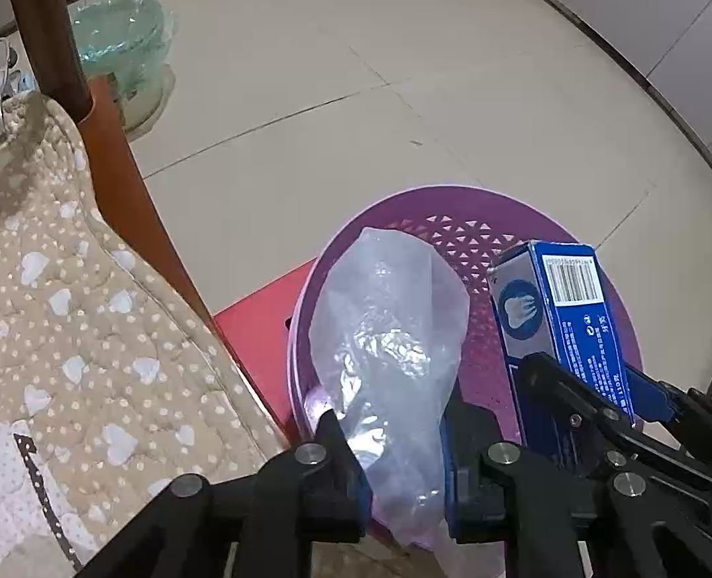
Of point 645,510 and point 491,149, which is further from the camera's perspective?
point 491,149

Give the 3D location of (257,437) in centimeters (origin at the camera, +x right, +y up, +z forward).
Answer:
(-3.7, -5.5, 14.2)

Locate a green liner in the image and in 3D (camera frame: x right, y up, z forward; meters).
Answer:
(122,34), at (-0.449, 0.448, 0.549)

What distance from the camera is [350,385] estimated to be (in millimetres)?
101

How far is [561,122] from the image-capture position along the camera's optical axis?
96.6cm

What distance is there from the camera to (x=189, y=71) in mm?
792

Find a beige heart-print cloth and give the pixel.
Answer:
[29,306]

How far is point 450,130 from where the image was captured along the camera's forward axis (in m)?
0.853

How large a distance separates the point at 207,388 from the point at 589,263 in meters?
0.181

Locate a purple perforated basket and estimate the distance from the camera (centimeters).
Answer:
[466, 226], 26.8 centimeters

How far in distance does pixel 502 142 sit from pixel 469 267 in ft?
2.333

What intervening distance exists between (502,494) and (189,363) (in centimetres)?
12.2

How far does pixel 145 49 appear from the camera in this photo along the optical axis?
0.565m

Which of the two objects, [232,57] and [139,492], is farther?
[232,57]

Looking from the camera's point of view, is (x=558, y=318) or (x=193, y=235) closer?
(x=558, y=318)

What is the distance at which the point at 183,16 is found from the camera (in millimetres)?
871

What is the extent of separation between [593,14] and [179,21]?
1.583 metres

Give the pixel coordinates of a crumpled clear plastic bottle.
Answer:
(390,352)

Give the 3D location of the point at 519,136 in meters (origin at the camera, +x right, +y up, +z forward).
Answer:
(0.397, 0.377, 0.897)

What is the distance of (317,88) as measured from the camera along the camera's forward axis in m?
0.831

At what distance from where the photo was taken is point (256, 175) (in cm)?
71.4
